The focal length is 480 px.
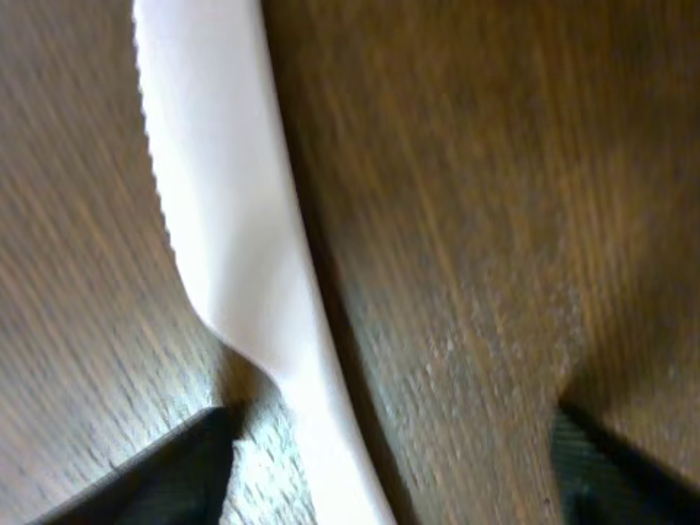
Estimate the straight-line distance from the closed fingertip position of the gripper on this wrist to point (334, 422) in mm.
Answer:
11

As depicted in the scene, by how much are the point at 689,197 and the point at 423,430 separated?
65mm

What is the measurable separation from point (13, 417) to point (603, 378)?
0.397 feet

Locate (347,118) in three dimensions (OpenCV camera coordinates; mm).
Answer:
(0, -21, 71)

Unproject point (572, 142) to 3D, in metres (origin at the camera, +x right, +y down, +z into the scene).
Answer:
(0.033, -0.018, 0.068)

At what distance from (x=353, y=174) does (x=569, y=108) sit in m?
0.034

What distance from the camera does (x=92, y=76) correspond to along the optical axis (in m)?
0.072

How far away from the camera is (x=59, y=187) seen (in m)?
0.081

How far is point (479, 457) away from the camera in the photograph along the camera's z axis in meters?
0.098

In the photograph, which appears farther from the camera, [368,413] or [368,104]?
[368,413]

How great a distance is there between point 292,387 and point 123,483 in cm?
3.4

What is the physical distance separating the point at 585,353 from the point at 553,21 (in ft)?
0.188

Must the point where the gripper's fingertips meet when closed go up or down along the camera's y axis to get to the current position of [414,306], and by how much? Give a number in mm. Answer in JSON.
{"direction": "up", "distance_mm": 26}

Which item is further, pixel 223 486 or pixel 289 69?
pixel 223 486

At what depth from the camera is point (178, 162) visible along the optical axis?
76mm

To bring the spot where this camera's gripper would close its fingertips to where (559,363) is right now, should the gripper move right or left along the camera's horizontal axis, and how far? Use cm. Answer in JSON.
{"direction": "right", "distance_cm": 3.1}

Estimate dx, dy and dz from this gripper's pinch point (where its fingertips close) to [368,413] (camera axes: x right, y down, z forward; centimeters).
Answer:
(-0.4, -0.3, 0.1)

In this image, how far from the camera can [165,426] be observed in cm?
10.3

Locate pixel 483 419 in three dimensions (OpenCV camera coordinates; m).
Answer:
(0.027, 0.032, 0.094)

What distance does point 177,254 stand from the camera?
0.084 metres

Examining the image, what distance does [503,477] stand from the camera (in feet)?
0.330

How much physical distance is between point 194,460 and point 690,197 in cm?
9.0

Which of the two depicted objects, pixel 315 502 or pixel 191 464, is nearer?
pixel 191 464

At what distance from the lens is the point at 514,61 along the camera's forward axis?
0.064 meters

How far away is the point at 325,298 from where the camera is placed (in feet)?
0.278
